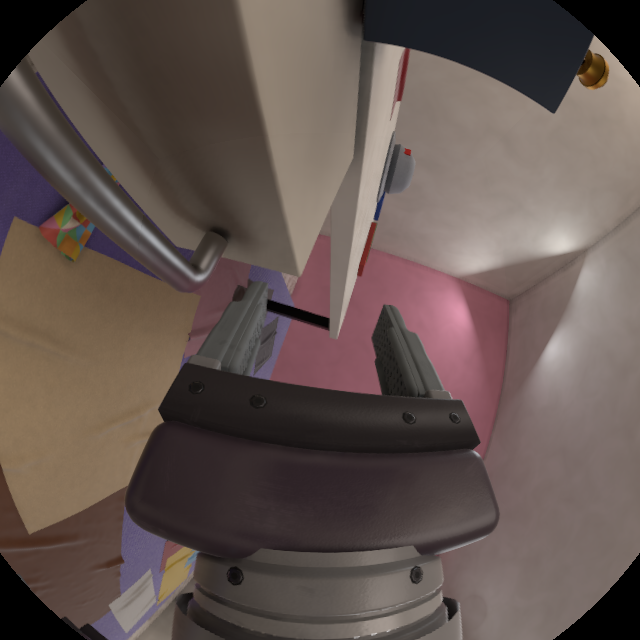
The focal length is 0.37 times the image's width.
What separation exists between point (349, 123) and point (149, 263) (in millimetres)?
185

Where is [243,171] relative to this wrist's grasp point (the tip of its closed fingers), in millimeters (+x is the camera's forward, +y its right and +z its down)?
(-69, -35, -58)

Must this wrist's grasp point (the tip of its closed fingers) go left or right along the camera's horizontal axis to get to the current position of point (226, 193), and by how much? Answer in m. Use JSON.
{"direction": "left", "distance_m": 0.049}

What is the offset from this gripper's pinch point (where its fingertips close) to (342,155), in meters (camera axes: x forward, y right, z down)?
(0.017, 0.017, -0.136)

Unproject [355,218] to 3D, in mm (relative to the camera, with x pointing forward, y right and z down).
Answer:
(331, 53, -151)

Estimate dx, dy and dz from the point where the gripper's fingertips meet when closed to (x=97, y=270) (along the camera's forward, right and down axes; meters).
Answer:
(0.171, -0.450, -0.094)

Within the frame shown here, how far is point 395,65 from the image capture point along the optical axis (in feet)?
0.731

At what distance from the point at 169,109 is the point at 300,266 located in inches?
5.06

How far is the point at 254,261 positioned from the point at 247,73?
13.8 centimetres

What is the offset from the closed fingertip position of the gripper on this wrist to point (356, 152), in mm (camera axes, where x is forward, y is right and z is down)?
(65, 39, -181)

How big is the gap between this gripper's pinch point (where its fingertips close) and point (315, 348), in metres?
2.489

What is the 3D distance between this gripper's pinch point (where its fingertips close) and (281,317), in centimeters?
164.6

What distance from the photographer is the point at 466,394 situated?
238.7cm

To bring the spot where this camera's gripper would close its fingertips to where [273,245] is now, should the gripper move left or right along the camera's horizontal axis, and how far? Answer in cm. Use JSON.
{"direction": "left", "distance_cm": 3.1}

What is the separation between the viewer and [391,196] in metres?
2.024

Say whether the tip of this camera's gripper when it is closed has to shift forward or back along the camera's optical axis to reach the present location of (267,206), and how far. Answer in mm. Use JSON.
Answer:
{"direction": "back", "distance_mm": 49}

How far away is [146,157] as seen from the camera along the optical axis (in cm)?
8.0

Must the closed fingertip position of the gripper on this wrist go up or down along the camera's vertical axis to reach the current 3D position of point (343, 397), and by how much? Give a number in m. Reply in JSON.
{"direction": "down", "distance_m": 0.028}

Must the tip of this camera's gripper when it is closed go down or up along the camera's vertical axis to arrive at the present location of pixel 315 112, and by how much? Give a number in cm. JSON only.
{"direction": "up", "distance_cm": 10.0}

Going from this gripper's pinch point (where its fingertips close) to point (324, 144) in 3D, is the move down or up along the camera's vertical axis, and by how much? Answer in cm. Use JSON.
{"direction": "up", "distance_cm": 10.4}
